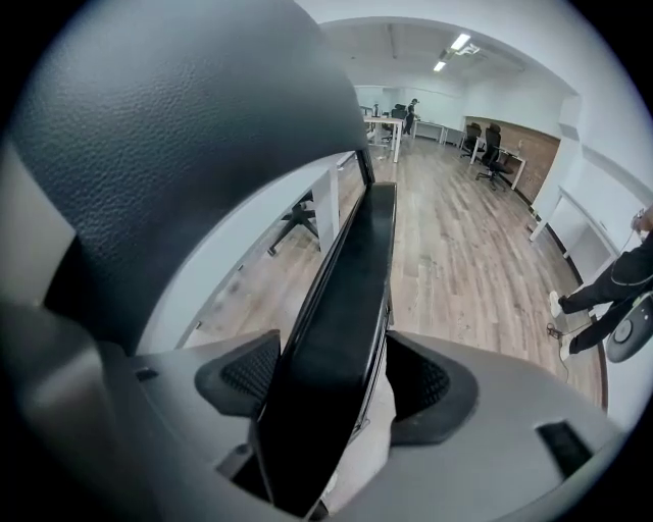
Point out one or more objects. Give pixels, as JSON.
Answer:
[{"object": "flat black seat panel", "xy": [358, 275]}, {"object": "black leather-like cushion", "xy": [172, 134]}]

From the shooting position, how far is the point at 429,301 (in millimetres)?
812

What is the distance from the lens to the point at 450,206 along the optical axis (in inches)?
57.50

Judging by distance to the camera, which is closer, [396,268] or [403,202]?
[396,268]

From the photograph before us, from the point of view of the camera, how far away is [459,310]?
74.2 centimetres

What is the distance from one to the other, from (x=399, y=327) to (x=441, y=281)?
0.453 m

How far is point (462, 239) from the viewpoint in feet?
3.676

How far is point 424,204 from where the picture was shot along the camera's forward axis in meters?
1.496

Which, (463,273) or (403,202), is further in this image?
(403,202)

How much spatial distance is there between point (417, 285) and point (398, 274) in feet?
0.470

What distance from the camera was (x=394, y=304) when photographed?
0.828m

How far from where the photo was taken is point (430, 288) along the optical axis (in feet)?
2.846

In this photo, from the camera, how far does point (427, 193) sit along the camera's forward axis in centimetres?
167.1

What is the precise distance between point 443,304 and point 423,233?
0.644 meters

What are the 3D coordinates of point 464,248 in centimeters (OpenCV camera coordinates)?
(116.1, -8.8, 104.8)

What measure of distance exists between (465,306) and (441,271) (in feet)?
0.938

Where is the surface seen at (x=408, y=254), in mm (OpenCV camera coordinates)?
(596, -31, 1055)
